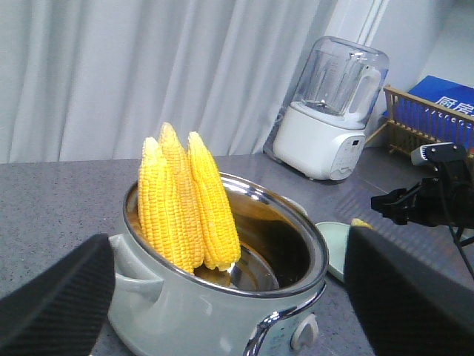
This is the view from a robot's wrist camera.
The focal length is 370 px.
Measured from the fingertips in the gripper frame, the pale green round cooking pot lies 21 mm to the right, 160 mm down and 146 mm forward.
